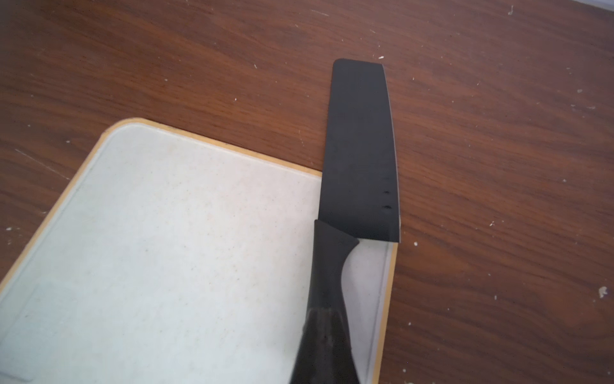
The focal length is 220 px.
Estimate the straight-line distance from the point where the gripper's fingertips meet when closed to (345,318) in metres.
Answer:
0.079

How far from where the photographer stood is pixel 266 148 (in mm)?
205

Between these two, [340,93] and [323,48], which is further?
[323,48]

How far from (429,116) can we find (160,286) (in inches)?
11.14

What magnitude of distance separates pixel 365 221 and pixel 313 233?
0.045 meters

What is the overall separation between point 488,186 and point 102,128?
1.211ft

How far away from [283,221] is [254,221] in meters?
0.024

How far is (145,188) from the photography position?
182 millimetres

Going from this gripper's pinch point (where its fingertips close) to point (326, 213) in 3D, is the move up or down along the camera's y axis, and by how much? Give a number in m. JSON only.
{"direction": "up", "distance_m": 0.034}

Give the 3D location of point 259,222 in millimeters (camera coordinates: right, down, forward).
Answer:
(-44, 23, 178)

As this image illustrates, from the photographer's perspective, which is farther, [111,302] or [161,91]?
[161,91]

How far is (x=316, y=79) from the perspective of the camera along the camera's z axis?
235mm

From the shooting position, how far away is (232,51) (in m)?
0.244

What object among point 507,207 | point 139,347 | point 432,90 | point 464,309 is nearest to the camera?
point 139,347

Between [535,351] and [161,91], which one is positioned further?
[161,91]

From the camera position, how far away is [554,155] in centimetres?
22.3

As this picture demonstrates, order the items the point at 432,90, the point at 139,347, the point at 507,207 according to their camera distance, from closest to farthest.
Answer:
the point at 139,347, the point at 507,207, the point at 432,90

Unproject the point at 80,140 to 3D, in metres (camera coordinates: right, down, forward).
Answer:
(-0.212, -0.045, 0.196)

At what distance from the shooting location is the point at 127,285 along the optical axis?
157mm

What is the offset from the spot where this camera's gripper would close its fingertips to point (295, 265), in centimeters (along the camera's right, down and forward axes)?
(-1.4, 0.3, 7.4)

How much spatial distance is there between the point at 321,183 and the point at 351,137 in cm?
5.4

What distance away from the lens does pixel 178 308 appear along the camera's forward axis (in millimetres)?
154

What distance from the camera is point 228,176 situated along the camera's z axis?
19.0 cm

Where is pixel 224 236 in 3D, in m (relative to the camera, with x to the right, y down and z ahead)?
(-0.071, 0.033, 0.173)

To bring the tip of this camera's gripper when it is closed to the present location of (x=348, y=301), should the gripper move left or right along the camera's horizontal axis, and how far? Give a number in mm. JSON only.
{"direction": "right", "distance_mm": 27}

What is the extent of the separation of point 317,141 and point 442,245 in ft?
0.460

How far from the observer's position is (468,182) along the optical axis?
0.206 metres
